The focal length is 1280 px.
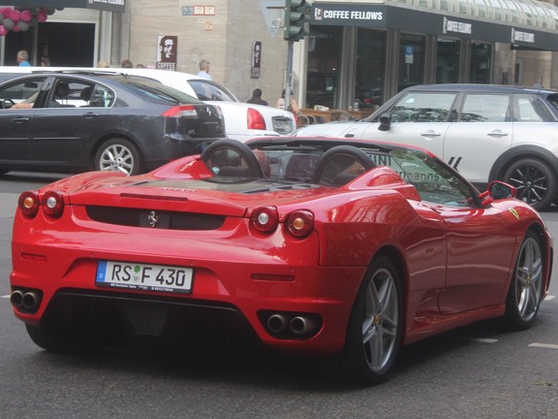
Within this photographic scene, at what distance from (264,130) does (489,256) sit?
11314 millimetres

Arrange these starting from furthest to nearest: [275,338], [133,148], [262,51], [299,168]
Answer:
[262,51]
[133,148]
[299,168]
[275,338]

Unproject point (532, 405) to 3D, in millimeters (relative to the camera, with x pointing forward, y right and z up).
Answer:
(5589, 1110, -860)

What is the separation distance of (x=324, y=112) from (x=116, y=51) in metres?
5.54

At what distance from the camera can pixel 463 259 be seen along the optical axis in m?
6.82

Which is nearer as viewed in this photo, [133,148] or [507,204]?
[507,204]

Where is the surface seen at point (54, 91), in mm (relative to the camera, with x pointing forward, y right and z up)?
(17346, -3049, 1600)

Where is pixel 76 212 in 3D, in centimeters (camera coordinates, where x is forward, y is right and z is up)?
(593, -94, -2)

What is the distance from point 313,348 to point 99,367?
1.21 meters

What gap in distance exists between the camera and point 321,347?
554 cm

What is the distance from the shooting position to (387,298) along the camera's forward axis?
5988mm

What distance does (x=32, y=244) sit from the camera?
19.4 ft

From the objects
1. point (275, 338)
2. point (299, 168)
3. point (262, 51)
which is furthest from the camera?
point (262, 51)

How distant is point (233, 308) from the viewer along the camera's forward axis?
18.1ft

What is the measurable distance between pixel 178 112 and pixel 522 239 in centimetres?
959

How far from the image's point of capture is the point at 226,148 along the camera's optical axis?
275 inches

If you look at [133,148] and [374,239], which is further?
[133,148]

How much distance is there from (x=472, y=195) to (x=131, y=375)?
8.09 ft

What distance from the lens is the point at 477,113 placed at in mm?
17232

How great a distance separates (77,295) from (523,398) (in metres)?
2.06

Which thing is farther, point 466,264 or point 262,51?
point 262,51

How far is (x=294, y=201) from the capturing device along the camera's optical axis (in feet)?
18.7

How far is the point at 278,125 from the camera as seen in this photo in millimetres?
18813
